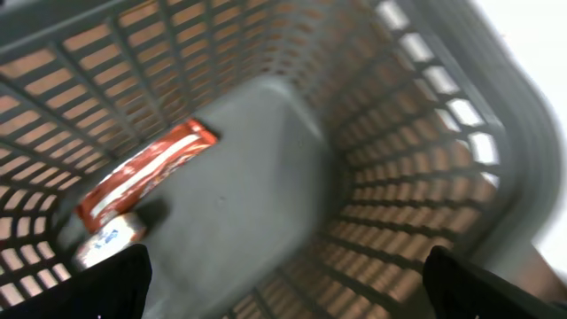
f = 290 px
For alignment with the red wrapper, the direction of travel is left.
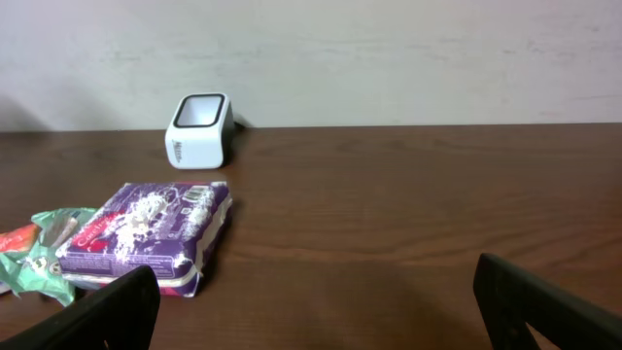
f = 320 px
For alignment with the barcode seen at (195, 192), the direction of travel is left.
